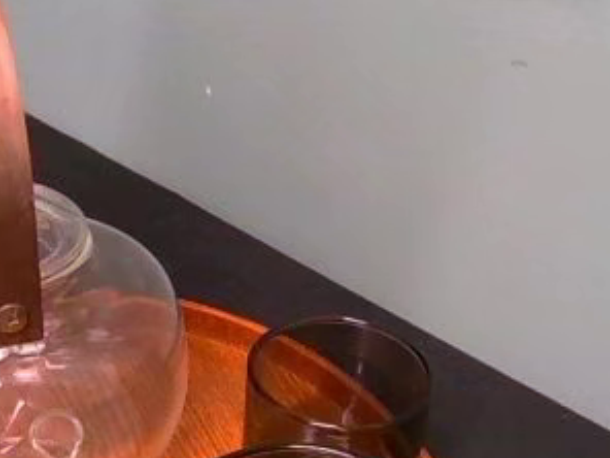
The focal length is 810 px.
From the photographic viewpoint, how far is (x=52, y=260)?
0.272 m

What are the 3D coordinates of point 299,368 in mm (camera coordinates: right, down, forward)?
(-2, 53, 307)

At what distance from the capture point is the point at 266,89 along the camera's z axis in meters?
0.483

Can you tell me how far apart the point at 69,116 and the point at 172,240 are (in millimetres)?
212

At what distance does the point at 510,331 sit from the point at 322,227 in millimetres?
129

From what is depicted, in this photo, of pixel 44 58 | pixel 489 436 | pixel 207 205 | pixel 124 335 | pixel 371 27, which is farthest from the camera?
pixel 44 58

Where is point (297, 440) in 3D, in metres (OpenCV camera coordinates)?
(-0.002, 0.070, 0.263)

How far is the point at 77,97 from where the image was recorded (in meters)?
0.635

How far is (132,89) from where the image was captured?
0.580 metres

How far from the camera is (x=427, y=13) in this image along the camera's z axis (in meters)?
0.393

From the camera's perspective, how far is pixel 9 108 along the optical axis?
0.705 ft

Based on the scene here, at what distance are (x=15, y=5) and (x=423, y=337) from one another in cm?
45.1

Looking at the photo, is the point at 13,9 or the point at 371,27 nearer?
the point at 371,27

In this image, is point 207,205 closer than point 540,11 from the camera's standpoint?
No

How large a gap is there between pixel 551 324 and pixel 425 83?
0.130 m

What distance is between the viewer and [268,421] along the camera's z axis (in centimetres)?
27.0

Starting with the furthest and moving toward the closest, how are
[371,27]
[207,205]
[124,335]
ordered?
[207,205], [371,27], [124,335]

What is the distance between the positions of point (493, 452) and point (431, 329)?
0.104 m

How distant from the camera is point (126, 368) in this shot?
0.273 meters

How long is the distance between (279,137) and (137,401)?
9.54 inches

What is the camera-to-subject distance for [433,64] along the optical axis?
1.305ft

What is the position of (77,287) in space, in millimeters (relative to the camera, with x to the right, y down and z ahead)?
(-78, 20, 275)

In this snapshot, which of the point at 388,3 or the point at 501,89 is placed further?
the point at 388,3
